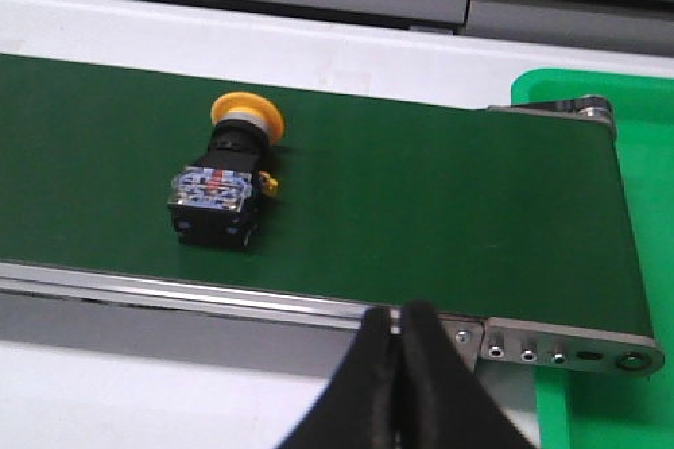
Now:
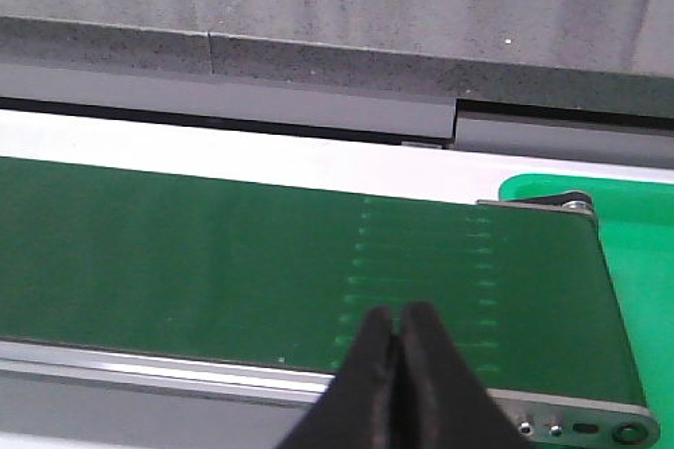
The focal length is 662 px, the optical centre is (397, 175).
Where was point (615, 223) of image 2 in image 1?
[633, 123]
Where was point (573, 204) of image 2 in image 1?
[590, 110]
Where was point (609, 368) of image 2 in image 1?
[618, 296]
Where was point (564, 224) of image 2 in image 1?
[579, 134]
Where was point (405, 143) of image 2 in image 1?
[413, 28]
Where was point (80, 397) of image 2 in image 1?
[83, 304]
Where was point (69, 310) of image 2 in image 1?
[61, 228]
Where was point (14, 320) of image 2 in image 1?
[5, 238]
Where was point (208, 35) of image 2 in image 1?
out of view
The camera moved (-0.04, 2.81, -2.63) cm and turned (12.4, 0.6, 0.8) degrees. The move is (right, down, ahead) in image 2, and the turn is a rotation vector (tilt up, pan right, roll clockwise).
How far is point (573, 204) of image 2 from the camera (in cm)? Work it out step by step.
Same point in image 1: (590, 110)
Lens distortion: small
Corrected for the turn = (590, 110) rotated by (-12.4, -0.6, -0.8) degrees = (583, 251)
Parallax in y = 251 - 204 = 47 px
Pixels from centre = 251 - 175 = 76 px
Depth = (focal length · move down - pixels from centre · move ahead) / parallax = (662 · 2.81 - 76 · (-2.63)) / 47 = (1860.22 - (-199.88)) / 47 = 2060.1 / 47 = 43.8 cm
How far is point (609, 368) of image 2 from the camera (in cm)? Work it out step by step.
Same point in image 1: (618, 296)
Lens distortion: small
Corrected for the turn = (618, 296) rotated by (-12.4, -0.6, -0.8) degrees = (627, 449)
Parallax in y = 449 - 368 = 81 px
Pixels from centre = 449 - 175 = 274 px
Depth = (focal length · move down - pixels from centre · move ahead) / parallax = (662 · 2.81 - 274 · (-2.63)) / 81 = (1860.22 - (-720.62)) / 81 = 2580.84 / 81 = 31.9 cm
